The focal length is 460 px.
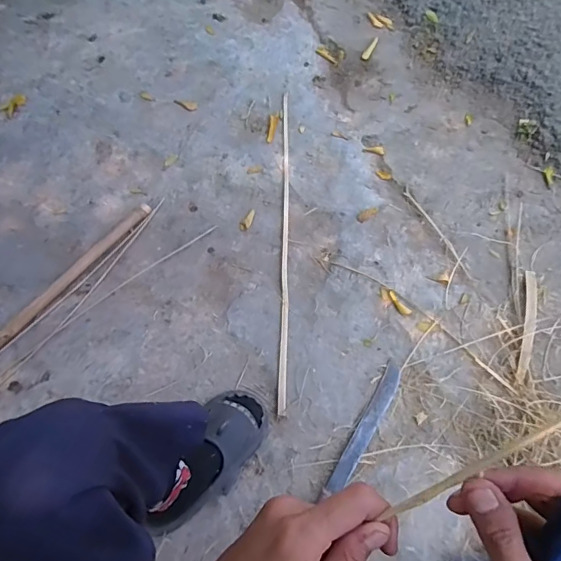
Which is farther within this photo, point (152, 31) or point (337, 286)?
point (152, 31)

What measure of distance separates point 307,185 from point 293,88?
344mm

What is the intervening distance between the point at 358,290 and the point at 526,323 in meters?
0.37

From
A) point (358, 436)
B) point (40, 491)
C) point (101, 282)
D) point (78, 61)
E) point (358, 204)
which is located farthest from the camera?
point (78, 61)

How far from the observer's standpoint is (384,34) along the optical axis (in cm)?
140.7

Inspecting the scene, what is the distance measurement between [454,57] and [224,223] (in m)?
0.84

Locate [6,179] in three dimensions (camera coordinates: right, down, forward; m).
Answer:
(-0.683, -0.251, 1.147)

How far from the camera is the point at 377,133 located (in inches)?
49.44

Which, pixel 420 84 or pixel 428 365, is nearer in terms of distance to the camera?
pixel 428 365

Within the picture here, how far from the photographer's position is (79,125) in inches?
47.90

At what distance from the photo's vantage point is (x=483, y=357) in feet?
3.22

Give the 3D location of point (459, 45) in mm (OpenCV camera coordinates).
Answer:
(516, -679, 1326)

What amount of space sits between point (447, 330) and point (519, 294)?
189 mm

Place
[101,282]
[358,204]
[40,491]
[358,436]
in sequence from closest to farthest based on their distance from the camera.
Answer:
[40,491] → [358,436] → [101,282] → [358,204]

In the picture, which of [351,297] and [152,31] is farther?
[152,31]

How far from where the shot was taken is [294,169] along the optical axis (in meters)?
1.18

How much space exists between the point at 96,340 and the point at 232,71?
2.767ft

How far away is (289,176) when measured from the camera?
1170mm

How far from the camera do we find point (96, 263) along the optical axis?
104.4 cm

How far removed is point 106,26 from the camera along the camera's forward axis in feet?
4.45

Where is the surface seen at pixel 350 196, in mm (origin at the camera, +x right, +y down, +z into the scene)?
(176, -211, 1161)

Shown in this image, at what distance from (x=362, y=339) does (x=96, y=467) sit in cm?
68.7

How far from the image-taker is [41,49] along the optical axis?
130.8 cm
